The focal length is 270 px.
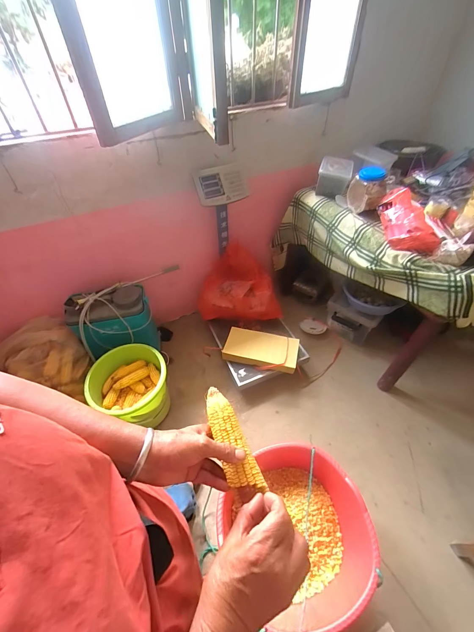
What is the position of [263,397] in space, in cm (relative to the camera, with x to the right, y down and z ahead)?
(14.0, 43.2, 144.1)

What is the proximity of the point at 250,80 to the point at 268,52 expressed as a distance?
6.31 inches

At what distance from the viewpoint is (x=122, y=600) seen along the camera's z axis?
7.22 inches

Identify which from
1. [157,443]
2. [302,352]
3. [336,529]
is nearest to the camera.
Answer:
[157,443]

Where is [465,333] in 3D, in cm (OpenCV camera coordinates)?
(129.7, 10.2, 154.2)

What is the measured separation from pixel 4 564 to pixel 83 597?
0.051 m

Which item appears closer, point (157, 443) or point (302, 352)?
point (157, 443)

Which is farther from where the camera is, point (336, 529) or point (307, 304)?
point (307, 304)

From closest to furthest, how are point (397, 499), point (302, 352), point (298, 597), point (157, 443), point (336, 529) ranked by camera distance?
point (157, 443) → point (298, 597) → point (336, 529) → point (397, 499) → point (302, 352)

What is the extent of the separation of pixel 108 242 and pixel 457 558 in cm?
189.7

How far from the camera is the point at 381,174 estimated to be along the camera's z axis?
1.206 m

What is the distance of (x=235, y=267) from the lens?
1.581 meters

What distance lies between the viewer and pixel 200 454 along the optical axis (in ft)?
1.120

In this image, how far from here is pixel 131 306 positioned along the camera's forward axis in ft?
4.152

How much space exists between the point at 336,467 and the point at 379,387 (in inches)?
26.37

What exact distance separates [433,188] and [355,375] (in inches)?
39.35

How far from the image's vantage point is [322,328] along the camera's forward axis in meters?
1.719

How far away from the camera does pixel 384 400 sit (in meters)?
1.411

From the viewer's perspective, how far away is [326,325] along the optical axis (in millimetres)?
1714

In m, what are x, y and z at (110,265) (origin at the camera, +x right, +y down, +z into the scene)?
(-0.625, -0.251, 1.338)

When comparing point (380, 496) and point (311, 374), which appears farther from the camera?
point (311, 374)

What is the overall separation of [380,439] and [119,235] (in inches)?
61.73

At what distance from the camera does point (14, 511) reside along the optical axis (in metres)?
0.161
